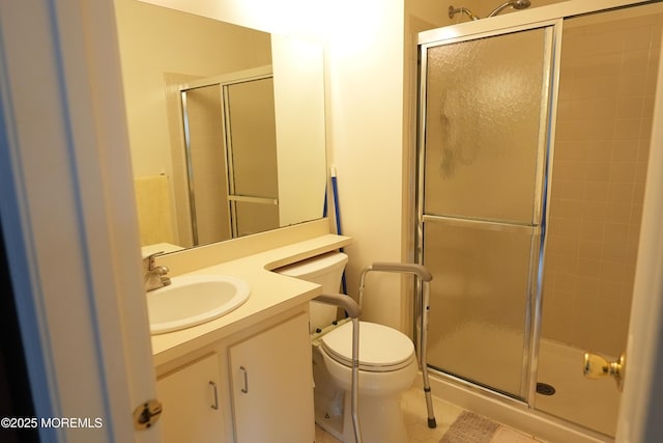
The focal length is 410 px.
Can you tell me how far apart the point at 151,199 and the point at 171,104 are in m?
0.39

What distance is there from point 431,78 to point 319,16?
2.31 feet

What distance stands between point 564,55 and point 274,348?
2321 mm

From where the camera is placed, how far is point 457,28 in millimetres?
1904

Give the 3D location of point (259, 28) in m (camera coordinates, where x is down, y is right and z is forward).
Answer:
(-0.92, -0.34, 1.94)

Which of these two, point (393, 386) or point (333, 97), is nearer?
point (393, 386)

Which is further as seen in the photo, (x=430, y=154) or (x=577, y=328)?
(x=577, y=328)

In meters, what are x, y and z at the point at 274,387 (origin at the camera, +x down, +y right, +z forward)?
(0.59, -0.20, 1.44)

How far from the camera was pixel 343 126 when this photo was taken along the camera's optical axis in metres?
2.23

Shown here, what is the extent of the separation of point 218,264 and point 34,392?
1.36m

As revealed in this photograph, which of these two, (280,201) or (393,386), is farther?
(280,201)

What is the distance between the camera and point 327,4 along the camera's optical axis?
7.16ft

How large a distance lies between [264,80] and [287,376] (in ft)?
4.50

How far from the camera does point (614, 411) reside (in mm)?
2002

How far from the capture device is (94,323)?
1.59ft

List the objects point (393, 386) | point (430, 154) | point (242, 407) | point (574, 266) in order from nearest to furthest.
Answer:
point (242, 407)
point (393, 386)
point (430, 154)
point (574, 266)

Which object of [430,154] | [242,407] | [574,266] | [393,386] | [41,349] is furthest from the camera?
[574,266]

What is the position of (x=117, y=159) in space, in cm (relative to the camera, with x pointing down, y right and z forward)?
(-8, -26, 49)

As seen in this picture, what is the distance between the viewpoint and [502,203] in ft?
6.29

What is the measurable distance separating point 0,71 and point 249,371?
1148 millimetres

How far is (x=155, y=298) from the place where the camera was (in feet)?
4.69

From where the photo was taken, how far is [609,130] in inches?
89.7

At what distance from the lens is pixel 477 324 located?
6.98ft
